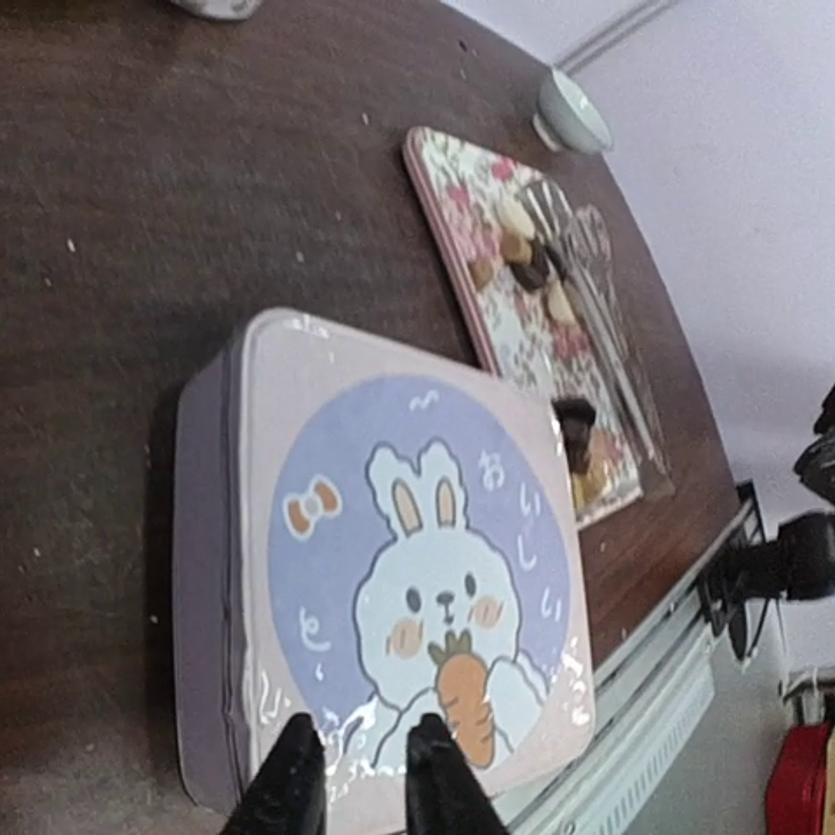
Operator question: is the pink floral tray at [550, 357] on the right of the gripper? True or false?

true

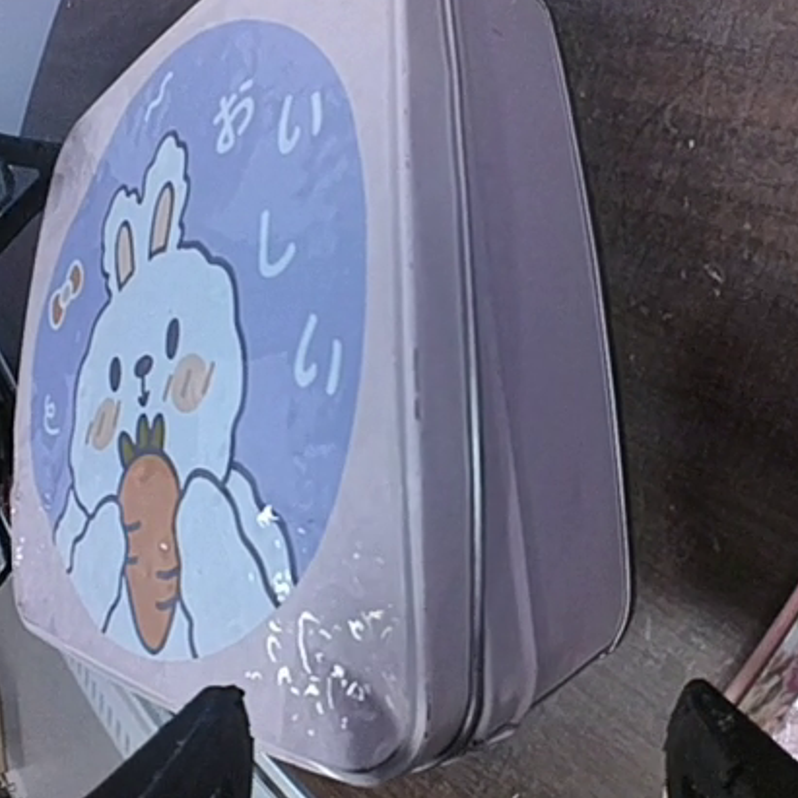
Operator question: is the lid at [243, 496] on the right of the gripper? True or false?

false

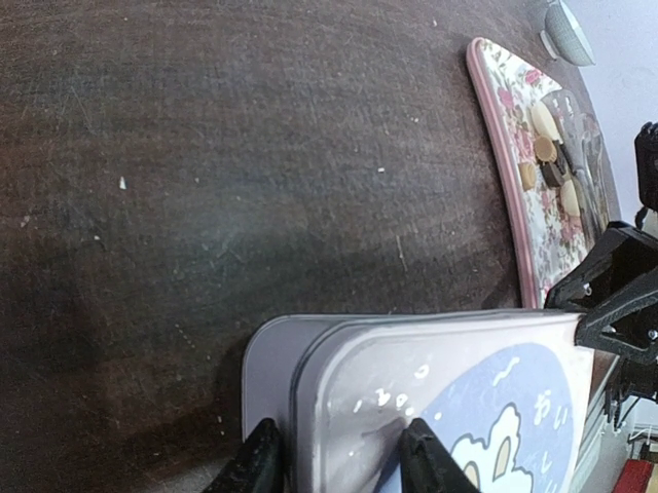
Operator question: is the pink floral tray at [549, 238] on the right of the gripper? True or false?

true

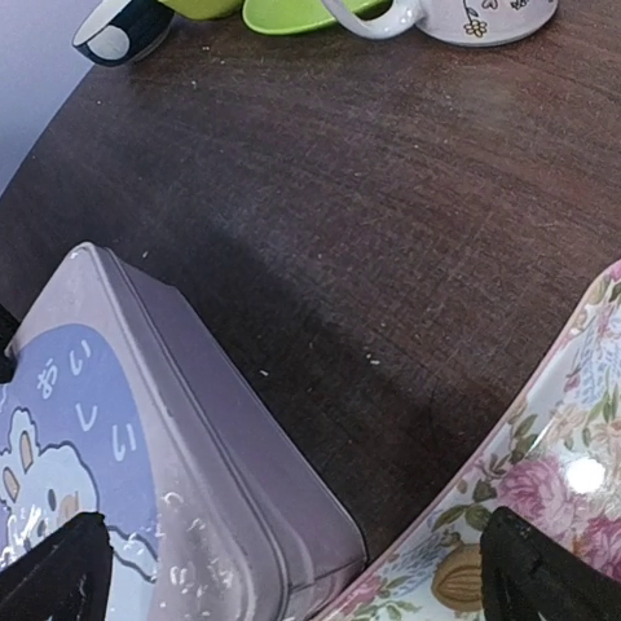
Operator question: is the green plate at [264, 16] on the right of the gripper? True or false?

false

